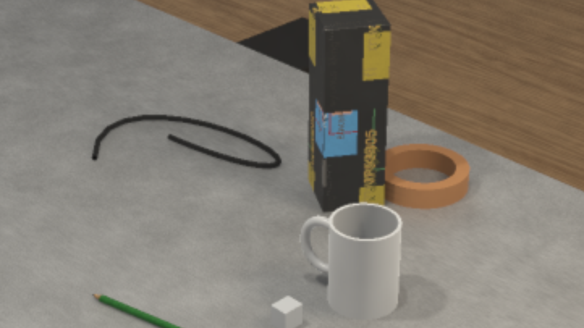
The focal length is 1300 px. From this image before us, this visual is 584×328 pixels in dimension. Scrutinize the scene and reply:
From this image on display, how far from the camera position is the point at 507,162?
1.503 m

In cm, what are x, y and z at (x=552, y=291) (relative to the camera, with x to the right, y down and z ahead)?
(25.4, 12.5, 127.6)

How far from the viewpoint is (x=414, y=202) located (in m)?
1.410

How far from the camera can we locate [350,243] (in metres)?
1.196

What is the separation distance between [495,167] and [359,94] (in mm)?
233

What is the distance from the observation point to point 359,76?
4.377 feet

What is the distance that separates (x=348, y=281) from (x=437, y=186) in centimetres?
23.2

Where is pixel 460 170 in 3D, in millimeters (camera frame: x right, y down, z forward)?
(185, 7, 1437)

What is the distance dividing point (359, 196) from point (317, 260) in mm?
153

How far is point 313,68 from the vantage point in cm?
137.9

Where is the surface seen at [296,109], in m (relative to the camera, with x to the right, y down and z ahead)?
(0.006, -0.069, 1.624)

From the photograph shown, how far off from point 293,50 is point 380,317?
170.6 cm

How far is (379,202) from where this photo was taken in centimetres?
141.3

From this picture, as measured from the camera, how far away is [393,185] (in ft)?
4.631

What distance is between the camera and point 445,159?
57.86 inches

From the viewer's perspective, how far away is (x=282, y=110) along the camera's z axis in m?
1.620
